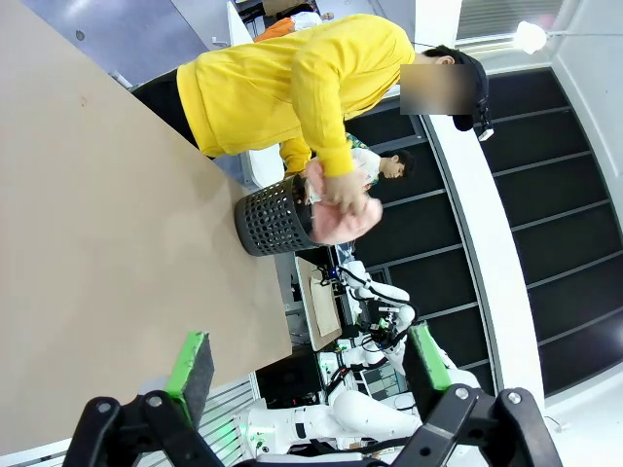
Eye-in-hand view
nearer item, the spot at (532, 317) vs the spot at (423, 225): The spot at (532, 317).
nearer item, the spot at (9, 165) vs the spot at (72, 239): The spot at (9, 165).
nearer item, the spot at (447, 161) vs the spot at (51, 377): The spot at (51, 377).
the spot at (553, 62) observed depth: 3.86 m.
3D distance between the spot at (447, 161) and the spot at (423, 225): 0.87 m.
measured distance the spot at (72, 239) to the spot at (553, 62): 5.81 m.
